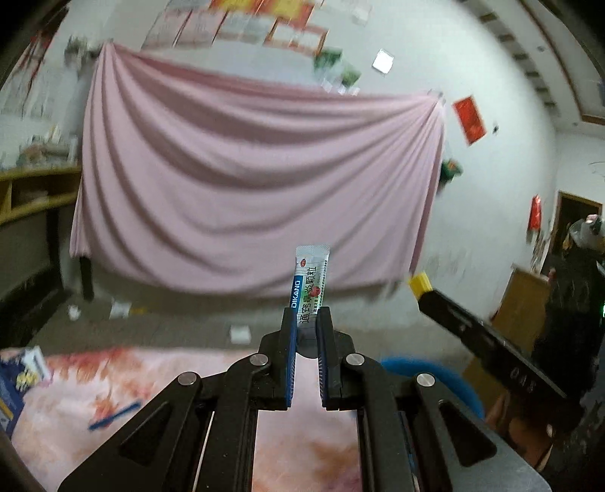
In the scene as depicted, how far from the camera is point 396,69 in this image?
91.6 centimetres

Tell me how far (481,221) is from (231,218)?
1715 millimetres

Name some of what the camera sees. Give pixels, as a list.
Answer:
- flat glossy sachet (310, 282)

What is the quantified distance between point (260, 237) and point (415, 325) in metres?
1.27

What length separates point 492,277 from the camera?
64.53 inches

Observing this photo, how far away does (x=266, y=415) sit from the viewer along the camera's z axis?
8.75 inches

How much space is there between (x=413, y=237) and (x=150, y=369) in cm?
122.4

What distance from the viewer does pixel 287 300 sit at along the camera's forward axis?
1.18m

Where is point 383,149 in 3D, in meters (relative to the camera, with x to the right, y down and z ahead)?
(0.394, -0.523, 1.012)

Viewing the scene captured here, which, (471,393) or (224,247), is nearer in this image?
(471,393)

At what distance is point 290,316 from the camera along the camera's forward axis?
107mm

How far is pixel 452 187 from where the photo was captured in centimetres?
122.4

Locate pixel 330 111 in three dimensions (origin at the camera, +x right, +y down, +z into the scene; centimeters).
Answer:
(11.6, -63.6, 88.4)

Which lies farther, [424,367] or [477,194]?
[477,194]

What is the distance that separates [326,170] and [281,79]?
1.602ft

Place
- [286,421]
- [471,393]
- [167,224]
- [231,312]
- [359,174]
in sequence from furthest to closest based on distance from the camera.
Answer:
[231,312] > [359,174] > [167,224] > [471,393] > [286,421]

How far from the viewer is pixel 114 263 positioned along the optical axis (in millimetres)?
775

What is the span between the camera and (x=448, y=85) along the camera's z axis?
100.5 centimetres
